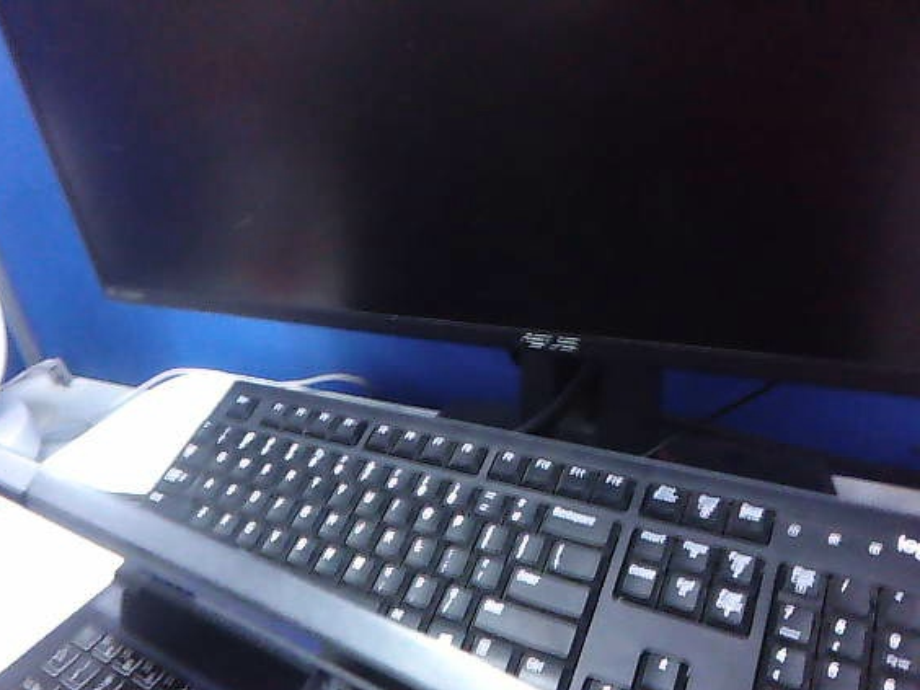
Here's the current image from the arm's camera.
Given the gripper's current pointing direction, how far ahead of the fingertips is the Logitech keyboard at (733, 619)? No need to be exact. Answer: About 0.16 metres.
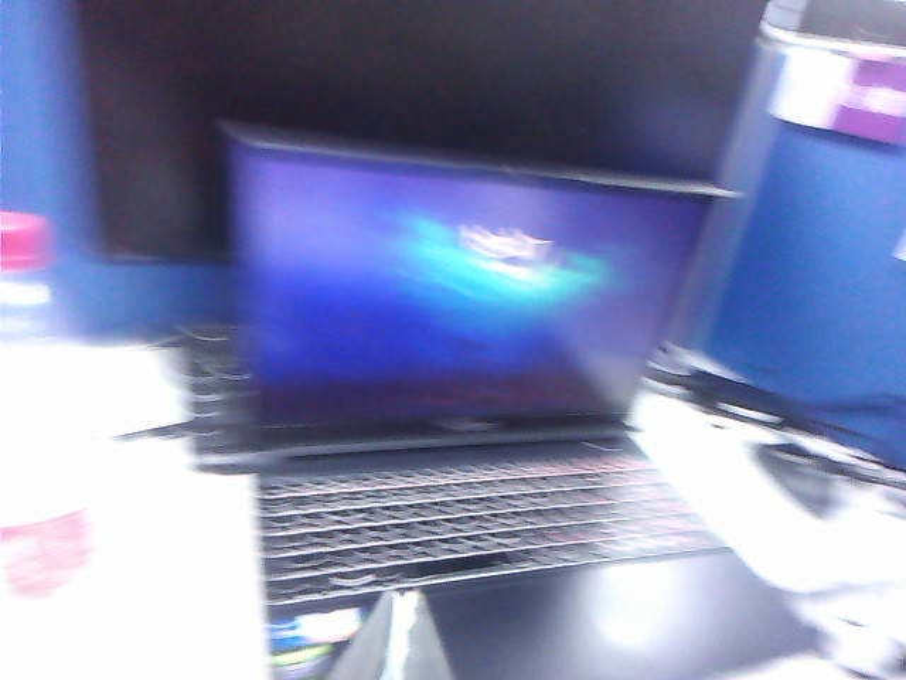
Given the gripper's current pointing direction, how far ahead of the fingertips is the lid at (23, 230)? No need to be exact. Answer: About 0.19 metres.
